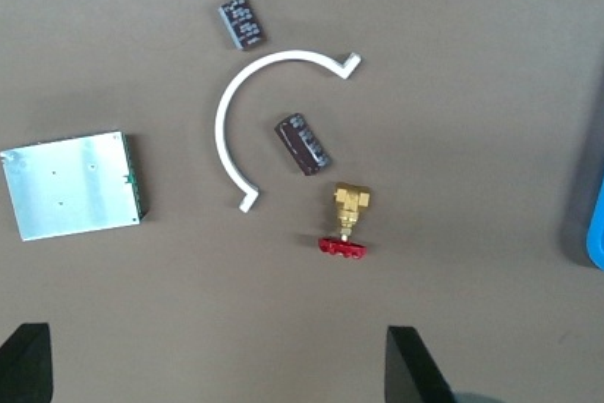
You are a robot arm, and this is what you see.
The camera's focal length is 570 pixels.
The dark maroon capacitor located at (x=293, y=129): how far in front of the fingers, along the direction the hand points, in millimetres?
418 millimetres.

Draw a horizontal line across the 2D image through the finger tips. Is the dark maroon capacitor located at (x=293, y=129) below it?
Nope.

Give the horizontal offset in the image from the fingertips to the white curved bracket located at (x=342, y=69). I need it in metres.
Right 0.098 metres.

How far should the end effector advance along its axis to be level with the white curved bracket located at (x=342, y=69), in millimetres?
415 millimetres.

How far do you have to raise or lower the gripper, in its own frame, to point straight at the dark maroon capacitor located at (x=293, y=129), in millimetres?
Up 39 millimetres.

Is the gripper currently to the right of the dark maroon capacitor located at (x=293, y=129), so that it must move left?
Nope.

